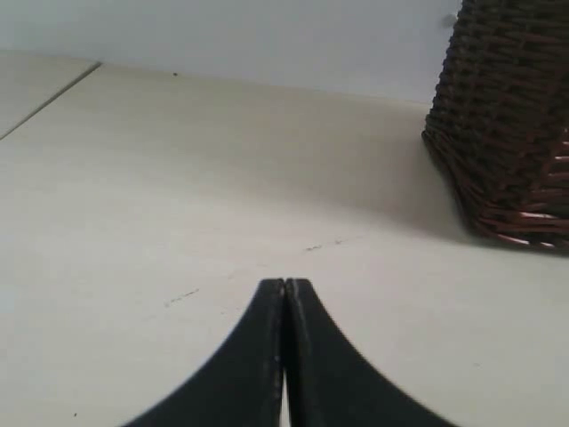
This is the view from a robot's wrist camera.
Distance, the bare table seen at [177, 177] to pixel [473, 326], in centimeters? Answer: I'd say 30.5 centimeters.
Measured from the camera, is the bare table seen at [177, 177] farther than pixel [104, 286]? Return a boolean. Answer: True
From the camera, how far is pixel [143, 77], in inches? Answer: It's about 26.0 inches away.
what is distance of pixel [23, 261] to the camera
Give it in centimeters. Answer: 34.5 centimeters from the camera.
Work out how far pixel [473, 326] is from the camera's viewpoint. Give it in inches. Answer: 12.9 inches.
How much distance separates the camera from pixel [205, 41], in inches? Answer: Its depth is about 25.4 inches.
